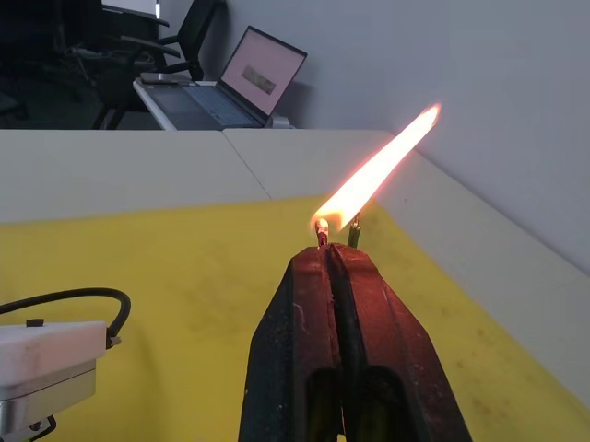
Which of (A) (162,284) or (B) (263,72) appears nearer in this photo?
(A) (162,284)

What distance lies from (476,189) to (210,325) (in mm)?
610

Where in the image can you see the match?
(323, 229)

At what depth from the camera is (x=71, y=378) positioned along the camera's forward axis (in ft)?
0.401

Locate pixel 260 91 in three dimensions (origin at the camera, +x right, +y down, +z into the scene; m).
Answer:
(-0.108, -0.419, 1.115)

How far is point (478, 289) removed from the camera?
0.412 m

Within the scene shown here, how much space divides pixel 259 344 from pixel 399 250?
388 mm

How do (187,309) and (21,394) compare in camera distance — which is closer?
(21,394)

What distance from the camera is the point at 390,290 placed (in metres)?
0.074

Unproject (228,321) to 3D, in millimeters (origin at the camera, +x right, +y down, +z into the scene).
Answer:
(-53, 77, 283)

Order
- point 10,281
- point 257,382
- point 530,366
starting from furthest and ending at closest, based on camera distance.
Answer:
point 530,366
point 10,281
point 257,382

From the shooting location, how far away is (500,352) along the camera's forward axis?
33.6 cm

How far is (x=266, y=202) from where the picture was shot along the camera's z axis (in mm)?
439

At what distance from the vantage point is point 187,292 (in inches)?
11.59

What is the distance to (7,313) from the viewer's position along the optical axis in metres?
0.226

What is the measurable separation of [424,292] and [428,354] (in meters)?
0.338

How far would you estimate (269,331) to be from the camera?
6.6 centimetres

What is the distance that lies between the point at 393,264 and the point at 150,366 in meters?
0.270

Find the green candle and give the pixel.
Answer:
[354, 227]
